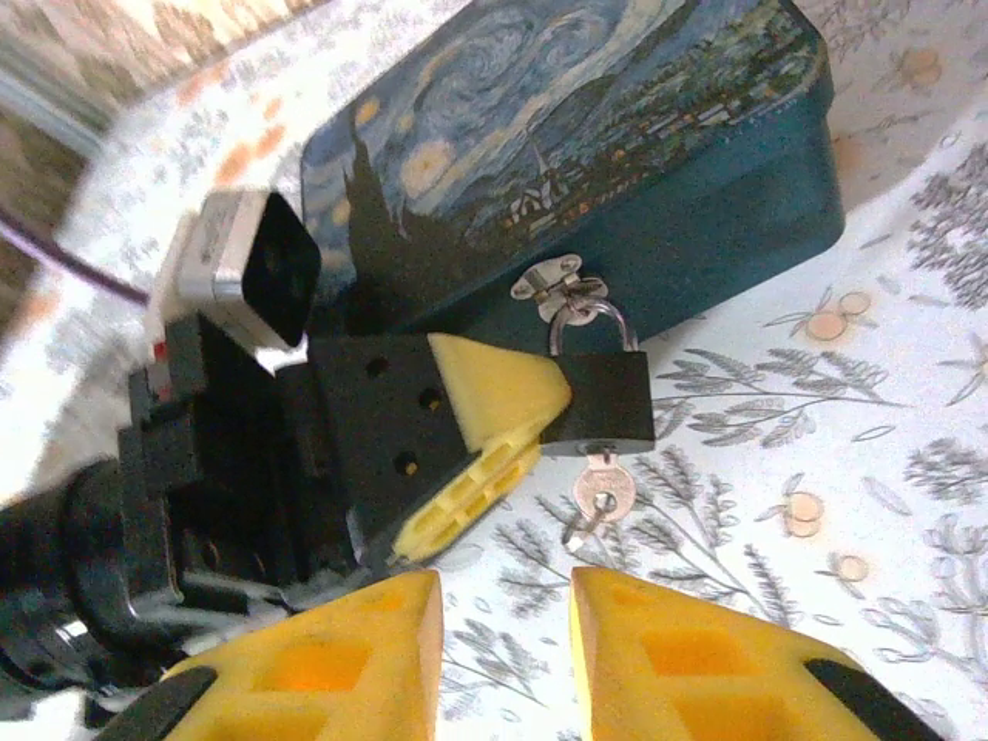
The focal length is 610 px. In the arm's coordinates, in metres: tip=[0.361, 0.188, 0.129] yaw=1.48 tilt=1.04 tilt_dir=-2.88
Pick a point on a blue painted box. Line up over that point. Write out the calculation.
Blue painted box: at (618, 139)
Going straight down, the gripper lands at: (698, 643)
Gap right in the picture ≈ 0.021 m, ignoring height (the point only appears left of the landing spot because of the viewpoint)
Gap up in the picture ≈ 0.124 m
Picture right, in the arm's axes = (cos(yaw), sin(yaw)) = (cos(1.48), sin(1.48)) = (0.091, 0.996)
Picture up, in the arm's axes = (-sin(yaw), cos(yaw)) = (-0.996, 0.091)
Move = gap right × picture right + gap up × picture up = 0.021 × (0.091, 0.996) + 0.124 × (-0.996, 0.091) = (-0.122, 0.032) m
Goal = tip + move = (0.361, 0.188) + (-0.122, 0.032) = (0.239, 0.220) m
Length of the move = √((-0.122)² + 0.032²) = 0.126 m
Lined up before the move (within 0.02 m)? 0.126 ≥ 0.02, so no
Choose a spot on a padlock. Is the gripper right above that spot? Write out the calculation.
Padlock: at (605, 399)
Going straight down, the gripper lands at: (698, 643)
Gap right in the picture ≈ 0.001 m
Gap up in the picture ≈ 0.058 m
Picture right, in the arm's axes = (cos(yaw), sin(yaw)) = (cos(1.48), sin(1.48)) = (0.091, 0.996)
Picture up, in the arm's axes = (-sin(yaw), cos(yaw)) = (-0.996, 0.091)
Move = gap right × picture right + gap up × picture up = 0.001 × (0.091, 0.996) + 0.058 × (-0.996, 0.091) = (-0.058, 0.006) m
Goal = tip + move = (0.361, 0.188) + (-0.058, 0.006) = (0.303, 0.194) m
Length of the move = √((-0.058)² + 0.006²) = 0.058 m
Lined up (within 0.02 m)? 0.058 ≥ 0.02, so no
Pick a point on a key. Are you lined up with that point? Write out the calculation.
Key: at (599, 491)
Going straight down, the gripper lands at: (698, 643)
Gap right in the picture ≈ -0.006 m
Gap up in the picture ≈ 0.036 m
Picture right, in the arm's axes = (cos(yaw), sin(yaw)) = (cos(1.48), sin(1.48)) = (0.091, 0.996)
Picture up, in the arm's axes = (-sin(yaw), cos(yaw)) = (-0.996, 0.091)
Move = gap right × picture right + gap up × picture up = -0.006 × (0.091, 0.996) + 0.036 × (-0.996, 0.091) = (-0.036, -0.003) m
Goal = tip + move = (0.361, 0.188) + (-0.036, -0.003) = (0.325, 0.185) m
Length of the move = √((-0.036)² + (-0.003)²) = 0.036 m
Lined up (within 0.02 m)? 0.036 ≥ 0.02, so no
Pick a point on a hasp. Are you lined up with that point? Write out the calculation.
Hasp: at (559, 281)
Going straight down, the gripper lands at: (698, 643)
Gap right in the picture ≈ -0.008 m
Gap up in the picture ≈ 0.097 m
Picture right, in the arm's axes = (cos(yaw), sin(yaw)) = (cos(1.48), sin(1.48)) = (0.091, 0.996)
Picture up, in the arm's axes = (-sin(yaw), cos(yaw)) = (-0.996, 0.091)
Move = gap right × picture right + gap up × picture up = -0.008 × (0.091, 0.996) + 0.097 × (-0.996, 0.091) = (-0.097, 0.001) m
Goal = tip + move = (0.361, 0.188) + (-0.097, 0.001) = (0.264, 0.189) m
Length of the move = √((-0.097)² + 0.001²) = 0.097 m
Lined up (within 0.02 m)? 0.097 ≥ 0.02, so no
